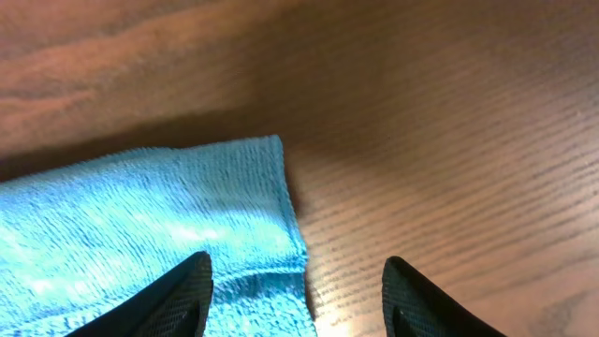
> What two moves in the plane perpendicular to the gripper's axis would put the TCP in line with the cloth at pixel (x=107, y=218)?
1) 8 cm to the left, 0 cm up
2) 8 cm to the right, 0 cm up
1
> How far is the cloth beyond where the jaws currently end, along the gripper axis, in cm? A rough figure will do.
3 cm
